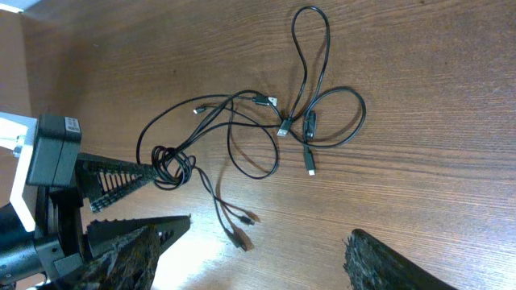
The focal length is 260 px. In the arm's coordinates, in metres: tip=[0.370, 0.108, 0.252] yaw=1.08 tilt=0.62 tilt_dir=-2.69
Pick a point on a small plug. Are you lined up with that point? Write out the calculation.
Small plug: pixel (285, 126)
Going straight down, the gripper lands at: (363, 159)
Gap right in the picture ≈ -0.101 m
Gap up in the picture ≈ 0.040 m
Picture right, in the arm's axes = (cos(yaw), sin(yaw)) = (cos(1.08), sin(1.08)) = (0.471, 0.882)
Picture up, in the arm's axes = (-sin(yaw), cos(yaw)) = (-0.882, 0.471)
Move = gap right × picture right + gap up × picture up = -0.101 × (0.471, 0.882) + 0.040 × (-0.882, 0.471) = (-0.083, -0.070) m
New position = tip + move = (0.370, 0.108) + (-0.083, -0.070) = (0.287, 0.038) m
Length of the move = √((-0.083)² + (-0.070)²) = 0.109 m
Lined up (within 0.02 m)? 0.109 ≥ 0.02, so no
